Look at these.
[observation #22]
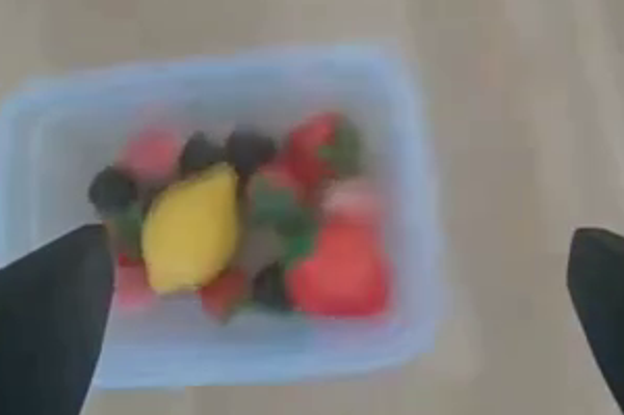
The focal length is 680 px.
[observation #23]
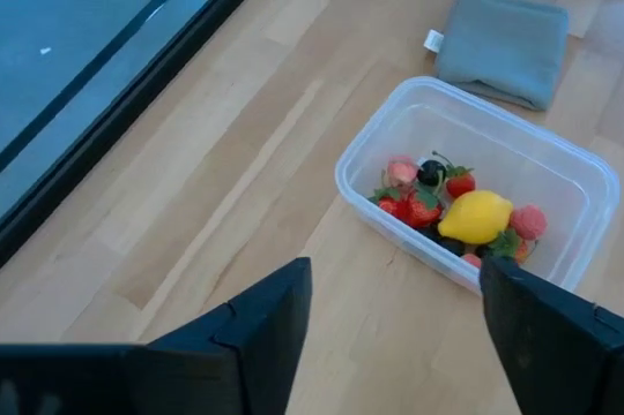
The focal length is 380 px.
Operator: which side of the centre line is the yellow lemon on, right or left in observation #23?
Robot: right
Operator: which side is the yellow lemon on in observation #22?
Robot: left
